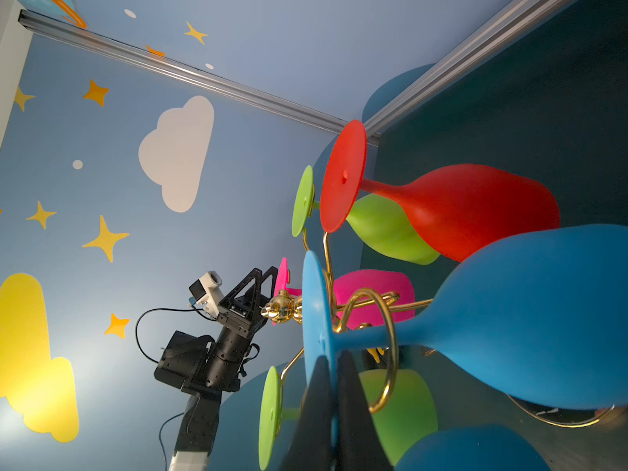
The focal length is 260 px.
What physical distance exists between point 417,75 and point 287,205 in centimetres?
47.5

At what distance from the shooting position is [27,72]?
0.65 m

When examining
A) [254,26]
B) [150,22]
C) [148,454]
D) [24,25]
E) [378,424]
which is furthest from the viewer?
[148,454]

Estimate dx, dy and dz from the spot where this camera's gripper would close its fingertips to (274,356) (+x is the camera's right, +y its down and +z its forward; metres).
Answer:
(-0.119, 0.296, 0.740)

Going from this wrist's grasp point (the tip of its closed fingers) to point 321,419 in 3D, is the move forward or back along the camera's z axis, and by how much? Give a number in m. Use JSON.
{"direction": "back", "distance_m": 0.029}

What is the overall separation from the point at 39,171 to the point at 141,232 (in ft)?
0.83

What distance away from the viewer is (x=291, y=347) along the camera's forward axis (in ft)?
2.79

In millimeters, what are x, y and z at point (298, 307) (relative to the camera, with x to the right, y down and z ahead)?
(-11, 54, 221)

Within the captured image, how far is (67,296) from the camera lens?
0.70 meters

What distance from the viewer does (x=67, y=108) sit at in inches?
26.52

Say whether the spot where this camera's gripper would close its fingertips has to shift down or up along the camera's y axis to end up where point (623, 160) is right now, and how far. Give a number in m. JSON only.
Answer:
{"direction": "up", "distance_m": 0.116}

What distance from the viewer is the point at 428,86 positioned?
483 mm

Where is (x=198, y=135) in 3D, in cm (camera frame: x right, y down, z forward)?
(-32.1, -26.8, 75.0)

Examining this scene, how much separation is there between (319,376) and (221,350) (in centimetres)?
44.6

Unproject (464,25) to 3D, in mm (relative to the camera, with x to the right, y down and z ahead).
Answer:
(245, -319, 393)

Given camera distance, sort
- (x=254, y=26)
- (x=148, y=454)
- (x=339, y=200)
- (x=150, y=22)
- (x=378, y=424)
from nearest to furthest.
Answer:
(x=339, y=200) → (x=378, y=424) → (x=254, y=26) → (x=150, y=22) → (x=148, y=454)

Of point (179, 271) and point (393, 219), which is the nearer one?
point (393, 219)

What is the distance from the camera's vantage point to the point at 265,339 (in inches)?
32.66

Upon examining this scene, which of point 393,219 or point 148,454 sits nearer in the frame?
point 393,219

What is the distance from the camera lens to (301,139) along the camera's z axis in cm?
82.0

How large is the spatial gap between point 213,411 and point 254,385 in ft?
1.29

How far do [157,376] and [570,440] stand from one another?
54.9 centimetres

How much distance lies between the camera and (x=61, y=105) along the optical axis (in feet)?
2.20

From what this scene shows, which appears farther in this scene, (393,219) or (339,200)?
(393,219)

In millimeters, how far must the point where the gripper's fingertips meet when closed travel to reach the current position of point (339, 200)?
107

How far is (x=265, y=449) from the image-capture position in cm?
25.1

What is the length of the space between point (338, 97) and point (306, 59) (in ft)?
0.48
